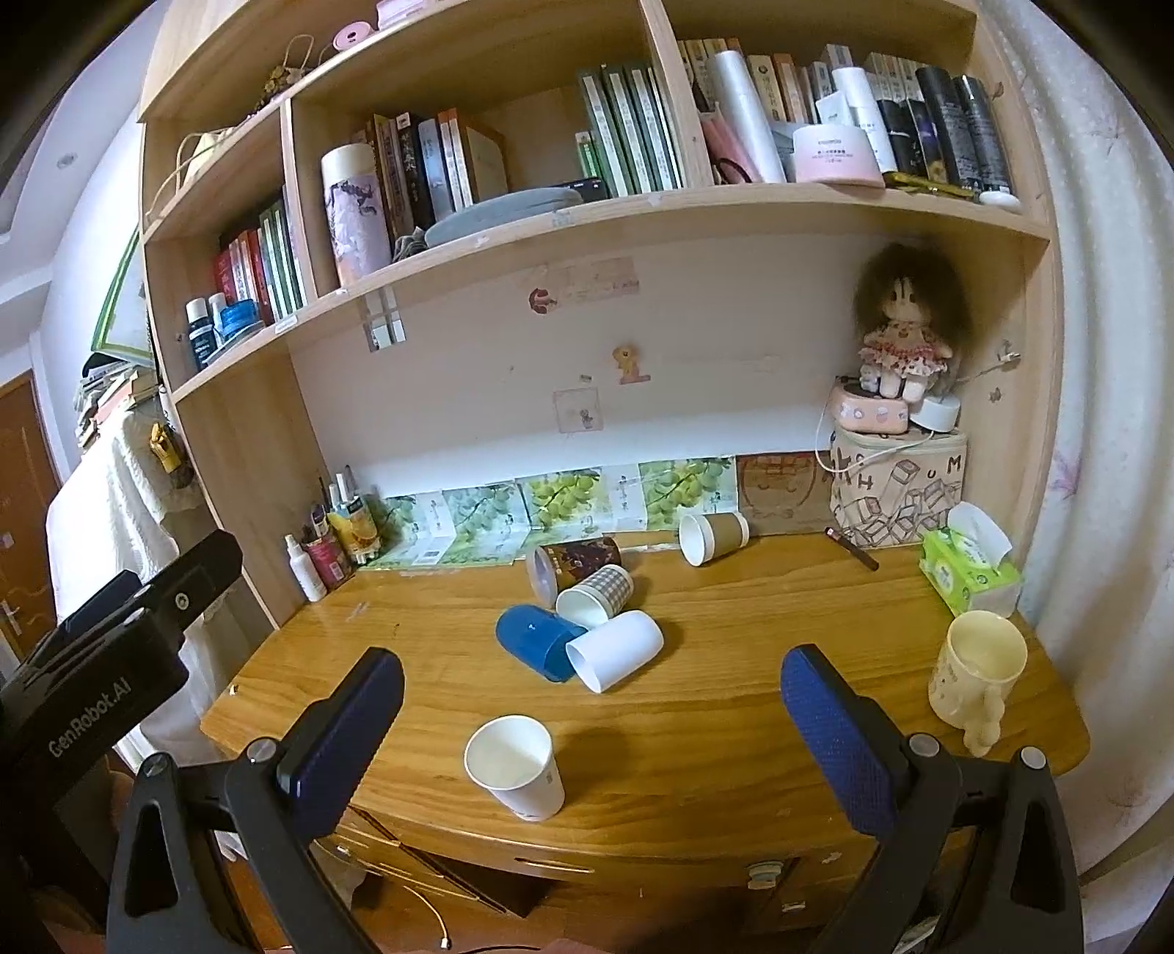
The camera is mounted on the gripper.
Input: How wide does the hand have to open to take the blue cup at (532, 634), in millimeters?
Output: 65 mm.
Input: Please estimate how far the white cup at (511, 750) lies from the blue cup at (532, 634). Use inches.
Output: 6.1 in.
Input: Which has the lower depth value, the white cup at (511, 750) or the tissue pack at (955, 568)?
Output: The white cup.
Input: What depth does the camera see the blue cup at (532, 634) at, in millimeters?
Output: 480 mm.
